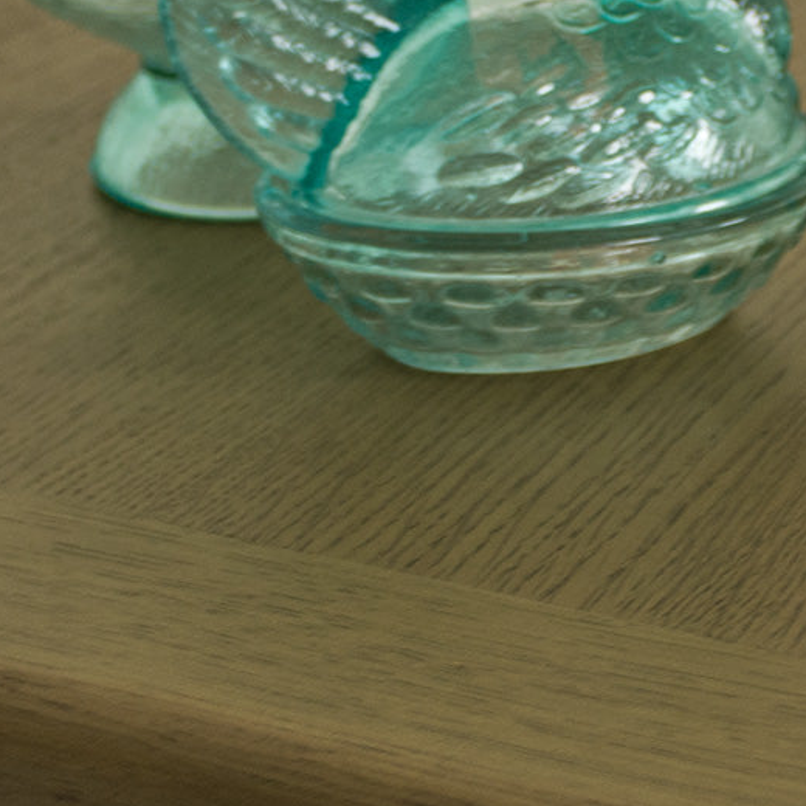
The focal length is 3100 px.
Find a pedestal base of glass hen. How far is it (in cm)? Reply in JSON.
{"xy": [171, 155], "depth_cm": 72.8}
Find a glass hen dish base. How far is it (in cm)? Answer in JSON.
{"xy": [544, 276], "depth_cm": 60.4}
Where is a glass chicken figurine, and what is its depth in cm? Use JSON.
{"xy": [513, 112], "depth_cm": 60.0}
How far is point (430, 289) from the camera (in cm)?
60.9
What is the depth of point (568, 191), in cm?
60.0
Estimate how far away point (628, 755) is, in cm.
52.8
